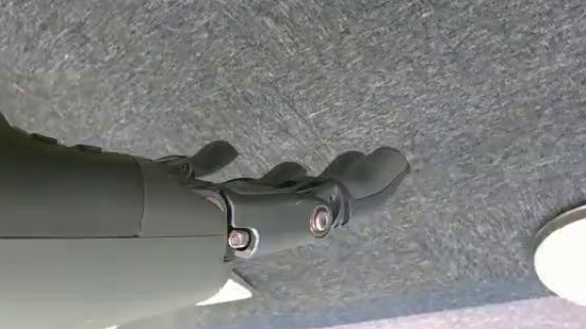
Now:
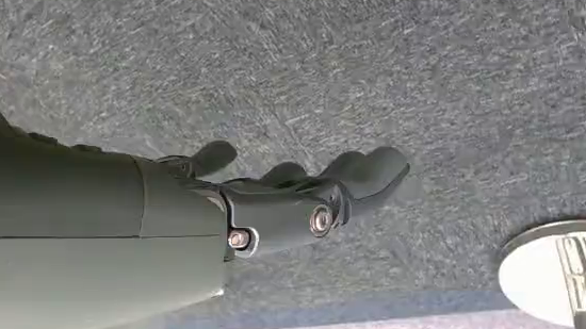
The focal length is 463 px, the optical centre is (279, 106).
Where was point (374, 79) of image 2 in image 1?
[394, 67]
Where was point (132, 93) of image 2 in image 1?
[150, 97]
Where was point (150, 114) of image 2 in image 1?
[169, 118]
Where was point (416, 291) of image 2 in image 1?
[448, 283]
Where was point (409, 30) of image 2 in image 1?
[427, 13]
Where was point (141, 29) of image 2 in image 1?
[155, 32]
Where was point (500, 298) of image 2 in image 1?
[537, 286]
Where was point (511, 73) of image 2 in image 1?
[537, 51]
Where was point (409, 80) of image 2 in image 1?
[430, 65]
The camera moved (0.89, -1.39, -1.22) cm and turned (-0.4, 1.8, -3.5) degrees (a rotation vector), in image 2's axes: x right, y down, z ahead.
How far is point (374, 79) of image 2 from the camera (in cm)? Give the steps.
Match in image 1: (394, 67)
Lens distortion: small
Without the rotation = (394, 67) rotated by (0.4, -1.8, 3.5) degrees = (381, 71)
Disparity in y = 71 − 79 = -8 px, too small to triangulate
Depth by eye ≈ 80.2 cm
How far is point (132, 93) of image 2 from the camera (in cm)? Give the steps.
Match in image 1: (150, 97)
Lens distortion: small
Without the rotation = (150, 97) rotated by (0.4, -1.8, 3.5) degrees = (135, 85)
Disparity in y = 85 − 93 = -8 px, too small to triangulate
Depth by eye ≈ 95.1 cm
